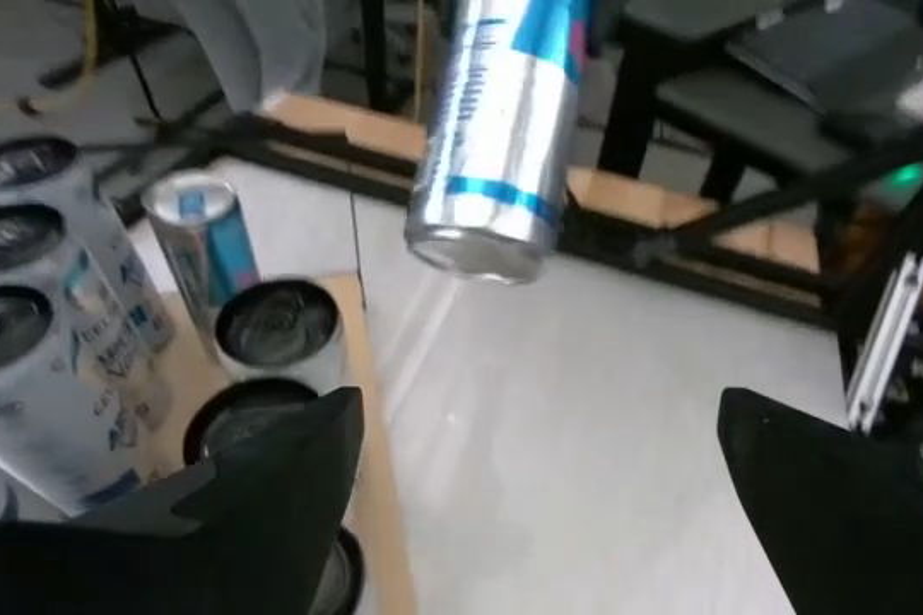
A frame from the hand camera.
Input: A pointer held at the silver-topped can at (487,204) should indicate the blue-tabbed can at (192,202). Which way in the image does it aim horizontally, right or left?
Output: left
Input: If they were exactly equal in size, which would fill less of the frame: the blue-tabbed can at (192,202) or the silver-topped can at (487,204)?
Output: the blue-tabbed can
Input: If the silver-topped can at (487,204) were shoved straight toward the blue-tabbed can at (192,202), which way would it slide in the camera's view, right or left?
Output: left
